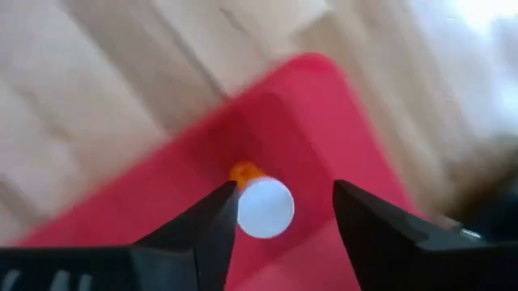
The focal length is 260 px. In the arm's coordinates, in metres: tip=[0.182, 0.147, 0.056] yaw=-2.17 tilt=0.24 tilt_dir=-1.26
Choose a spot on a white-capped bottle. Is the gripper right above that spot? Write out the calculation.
White-capped bottle: at (265, 207)
Going straight down, the gripper lands at: (289, 189)
Offset right in the image ≈ -0.011 m
Offset up in the image ≈ -0.005 m
Image right, in the arm's axes = (cos(yaw), sin(yaw)) = (cos(-2.17), sin(-2.17)) = (-0.564, -0.826)
Image up, in the arm's axes = (-sin(yaw), cos(yaw)) = (0.826, -0.564)
Move = offset right × image right + offset up × image up = -0.011 × (-0.564, -0.826) + (-0.005) × (0.826, -0.564) = (0.002, 0.012) m
Goal = tip + move = (0.182, 0.147) + (0.002, 0.012) = (0.184, 0.159) m
Distance to move = √(0.002² + 0.012²) = 0.012 m
Lined up (within 0.02 m)? 0.012 < 0.02, so yes
